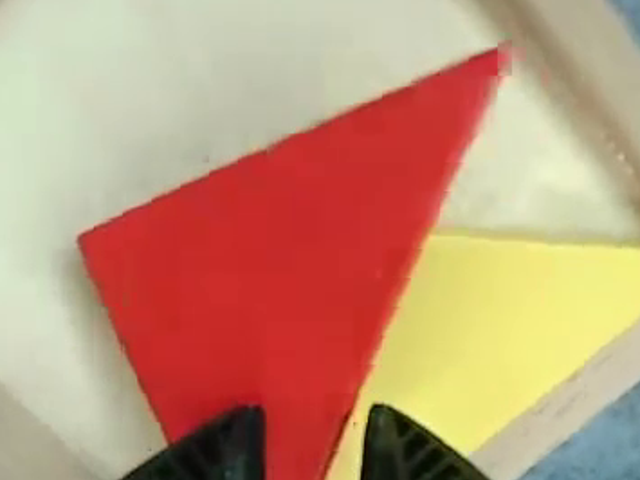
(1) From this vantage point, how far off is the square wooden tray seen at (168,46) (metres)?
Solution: approximately 0.126 m
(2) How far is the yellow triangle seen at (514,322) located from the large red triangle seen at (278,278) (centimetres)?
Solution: approximately 4.0 cm
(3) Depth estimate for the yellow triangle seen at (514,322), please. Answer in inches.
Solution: approximately 5.1 in
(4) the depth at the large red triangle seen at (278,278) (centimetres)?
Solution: approximately 11.5 cm
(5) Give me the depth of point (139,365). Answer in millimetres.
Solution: approximately 127 mm
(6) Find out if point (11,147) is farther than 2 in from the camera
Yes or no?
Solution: yes
